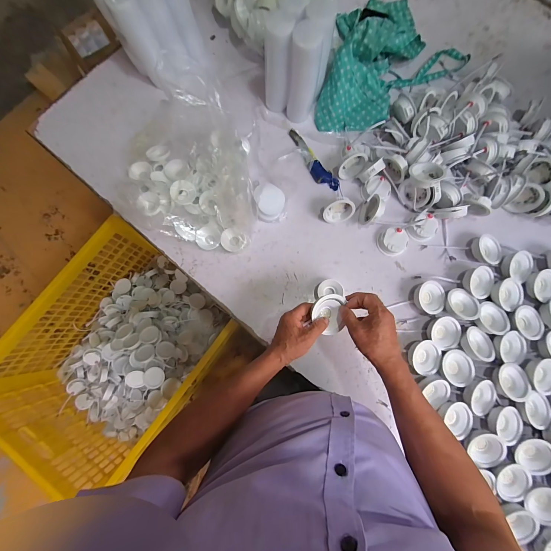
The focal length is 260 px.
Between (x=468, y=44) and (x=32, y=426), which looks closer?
(x=468, y=44)

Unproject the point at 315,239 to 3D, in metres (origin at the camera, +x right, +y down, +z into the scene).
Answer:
(0.098, -0.088, 0.643)

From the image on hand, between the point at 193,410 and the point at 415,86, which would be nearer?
the point at 193,410

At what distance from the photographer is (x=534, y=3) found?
76.1 centimetres

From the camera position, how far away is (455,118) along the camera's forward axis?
62.0cm

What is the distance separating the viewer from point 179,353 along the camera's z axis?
1.088 meters

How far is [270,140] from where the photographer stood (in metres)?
0.687

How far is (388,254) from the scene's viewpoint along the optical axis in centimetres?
62.5

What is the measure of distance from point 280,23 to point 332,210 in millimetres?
377

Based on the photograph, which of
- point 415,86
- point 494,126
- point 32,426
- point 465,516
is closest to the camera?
point 465,516

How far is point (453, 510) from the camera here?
314 mm

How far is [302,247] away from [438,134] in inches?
16.35

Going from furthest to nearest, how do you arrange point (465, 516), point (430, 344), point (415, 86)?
point (415, 86) > point (430, 344) > point (465, 516)

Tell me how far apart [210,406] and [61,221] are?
1719 millimetres

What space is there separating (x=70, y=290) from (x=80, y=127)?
0.683 metres

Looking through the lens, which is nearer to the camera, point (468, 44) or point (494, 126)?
point (494, 126)

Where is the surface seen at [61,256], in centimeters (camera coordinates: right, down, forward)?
(-123.7, -11.1, 152.1)

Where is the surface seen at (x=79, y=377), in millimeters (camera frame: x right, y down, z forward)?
(-935, 486, 1256)

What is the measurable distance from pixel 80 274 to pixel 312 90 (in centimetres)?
107.2

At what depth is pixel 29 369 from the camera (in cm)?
117.0

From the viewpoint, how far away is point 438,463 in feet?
1.106

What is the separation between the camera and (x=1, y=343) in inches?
38.82

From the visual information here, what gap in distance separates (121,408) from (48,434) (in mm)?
252
